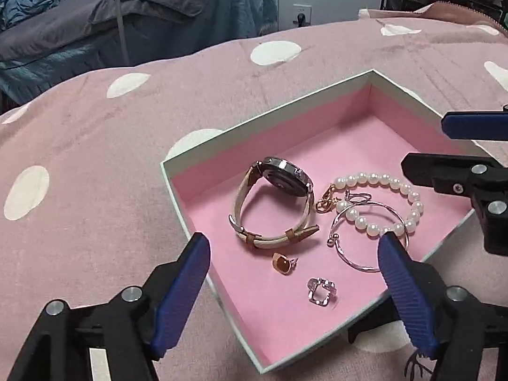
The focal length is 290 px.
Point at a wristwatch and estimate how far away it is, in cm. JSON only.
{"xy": [281, 172], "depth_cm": 19.1}
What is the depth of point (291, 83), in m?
0.314
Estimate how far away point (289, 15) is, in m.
1.281
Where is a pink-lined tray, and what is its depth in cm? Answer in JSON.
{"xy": [362, 124], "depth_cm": 26.9}
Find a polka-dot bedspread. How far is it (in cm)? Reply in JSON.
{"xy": [48, 202], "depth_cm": 19.7}
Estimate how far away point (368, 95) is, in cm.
26.4
